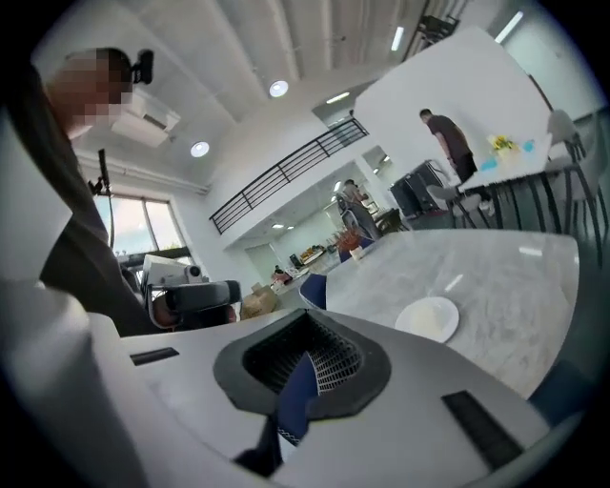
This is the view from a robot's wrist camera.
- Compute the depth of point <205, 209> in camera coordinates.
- 174.8 inches from the camera.
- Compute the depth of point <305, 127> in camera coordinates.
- 157.4 inches from the camera.
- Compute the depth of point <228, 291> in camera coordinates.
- 5.7 inches from the camera.
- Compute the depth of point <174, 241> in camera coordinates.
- 124.7 inches from the camera.
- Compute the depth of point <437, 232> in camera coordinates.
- 22.3 inches from the camera.
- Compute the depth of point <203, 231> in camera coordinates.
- 154.1 inches from the camera.
